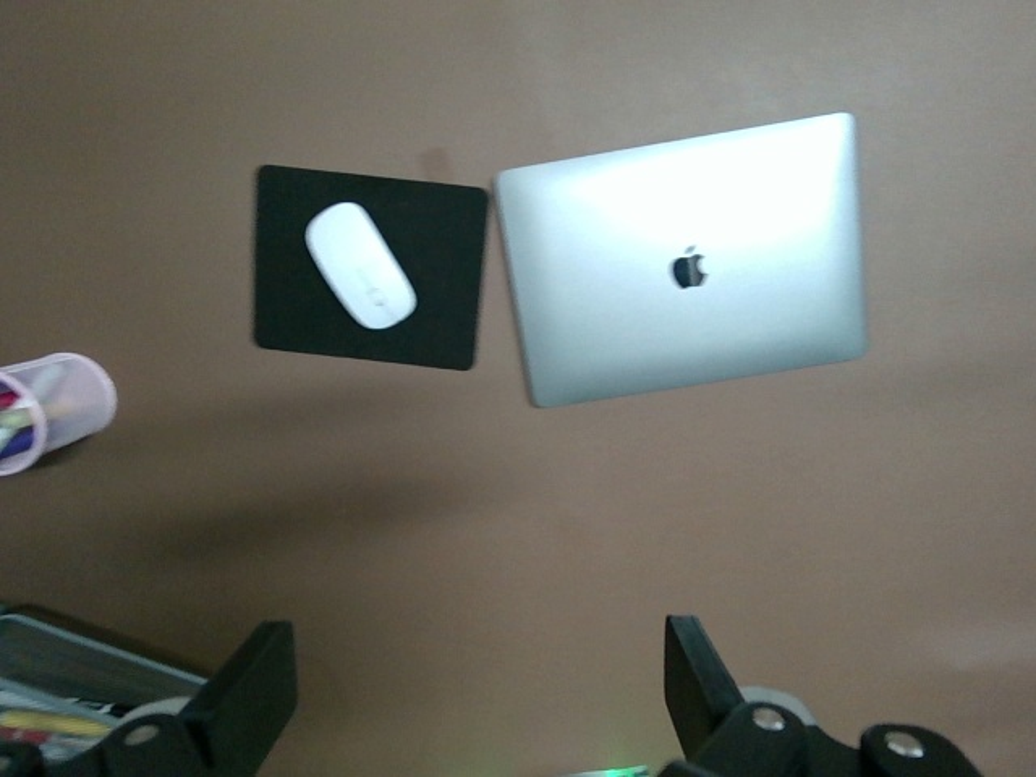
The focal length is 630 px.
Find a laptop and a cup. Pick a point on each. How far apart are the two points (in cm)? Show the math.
Laptop: pixel (682, 263), depth ≈ 54.8 cm
Cup: pixel (59, 400), depth ≈ 53.5 cm
Offset in the image plane ≈ 55.2 cm
Depth offset = 54.8 − 53.5 = 1.3 cm
Total distance = √(offset in the image plane² + depth offset²) = √(55.2² + 1.3²) = 55.2 cm
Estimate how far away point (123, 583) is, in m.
0.635
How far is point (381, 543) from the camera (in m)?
0.619
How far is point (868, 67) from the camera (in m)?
0.515
